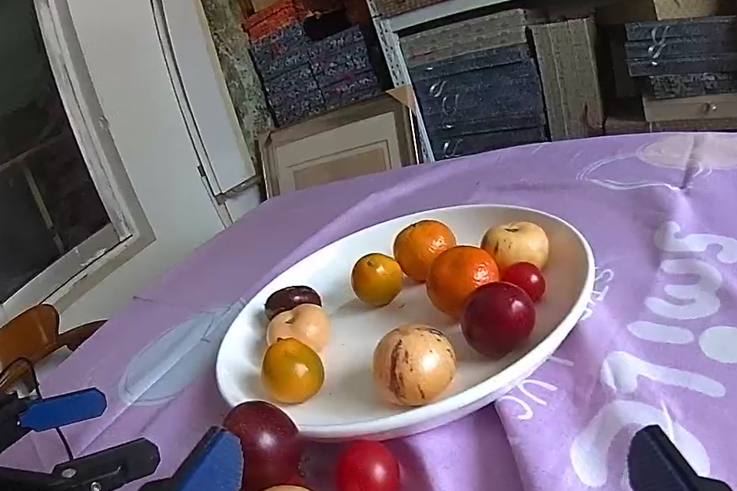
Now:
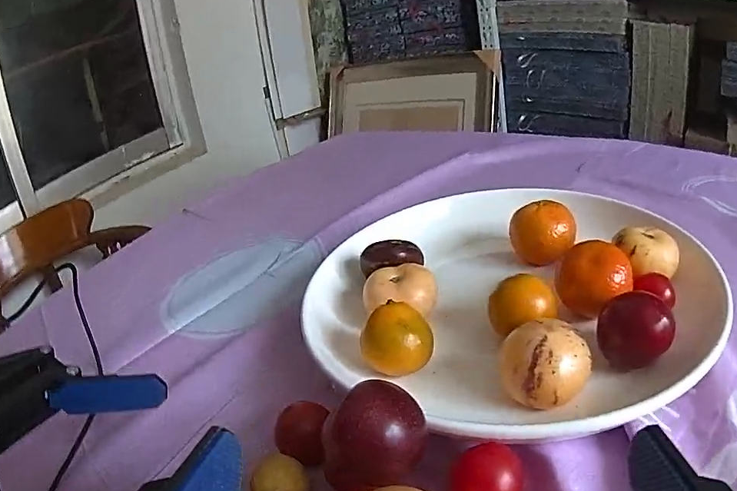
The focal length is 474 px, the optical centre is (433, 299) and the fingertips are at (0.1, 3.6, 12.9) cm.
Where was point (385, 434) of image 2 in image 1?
[258, 443]
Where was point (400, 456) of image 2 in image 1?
[272, 460]
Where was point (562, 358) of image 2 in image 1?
[419, 356]
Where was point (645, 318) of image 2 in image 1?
[498, 305]
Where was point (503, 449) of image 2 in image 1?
[376, 444]
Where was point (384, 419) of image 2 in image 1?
[257, 432]
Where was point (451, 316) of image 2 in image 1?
[347, 343]
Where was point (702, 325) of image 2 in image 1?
[566, 299]
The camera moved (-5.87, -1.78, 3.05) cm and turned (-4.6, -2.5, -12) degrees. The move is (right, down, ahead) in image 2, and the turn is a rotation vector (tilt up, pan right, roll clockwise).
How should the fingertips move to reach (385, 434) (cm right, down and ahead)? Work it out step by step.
Match in image 1: (258, 443)
Lens distortion: too large to triangulate
Depth by eye ≈ 15.5 cm
Right of the camera = (x − centre x) × depth / focal length = (385 − 433) × 15.5 / 474 = -1.6 cm
Down from the camera = (y − centre y) × depth / focal length = (434 − 299) × 15.5 / 474 = 4.4 cm
Offset = (right, down, depth) − fingertips = (-1.6, 4.4, 15.5) − (0.1, 3.6, 12.9) = (-1.7, 0.8, 2.6) cm
If I closed now, would that point be between the fingertips? no
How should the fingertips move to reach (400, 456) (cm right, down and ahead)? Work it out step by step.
Match in image 1: (272, 460)
Lens distortion: too large to triangulate
Depth by eye ≈ 15.5 cm
Right of the camera ≈ -1.1 cm
Down from the camera ≈ 5.4 cm
Offset = (right, down, depth) − fingertips = (-1.1, 5.4, 15.5) − (0.1, 3.6, 12.9) = (-1.2, 1.8, 2.6) cm
If I closed now, would that point be between the fingertips? no
